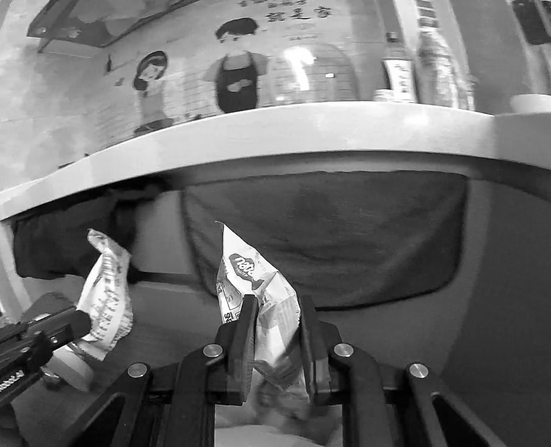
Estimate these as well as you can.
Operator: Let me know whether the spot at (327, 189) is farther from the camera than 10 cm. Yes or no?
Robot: yes
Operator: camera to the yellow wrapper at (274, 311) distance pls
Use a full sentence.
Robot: In camera coordinates, the yellow wrapper at (274, 311) has a depth of 9.9 cm.
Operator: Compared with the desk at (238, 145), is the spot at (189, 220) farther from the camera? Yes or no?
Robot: yes
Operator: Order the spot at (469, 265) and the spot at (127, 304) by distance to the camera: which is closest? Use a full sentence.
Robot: Of the spot at (469, 265) and the spot at (127, 304), the one in front from the camera's view is the spot at (127, 304).
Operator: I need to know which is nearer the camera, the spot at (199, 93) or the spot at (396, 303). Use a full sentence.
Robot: Between the spot at (199, 93) and the spot at (396, 303), the one that comes first in depth is the spot at (396, 303).
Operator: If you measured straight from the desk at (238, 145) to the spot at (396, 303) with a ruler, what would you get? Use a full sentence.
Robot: Going straight from the desk at (238, 145) to the spot at (396, 303) covers 28.9 cm.
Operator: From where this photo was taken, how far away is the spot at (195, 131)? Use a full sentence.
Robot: The spot at (195, 131) has a depth from the camera of 26.7 cm.
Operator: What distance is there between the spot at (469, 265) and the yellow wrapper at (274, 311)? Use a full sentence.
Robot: The vector from the spot at (469, 265) to the yellow wrapper at (274, 311) has a length of 31.9 cm.
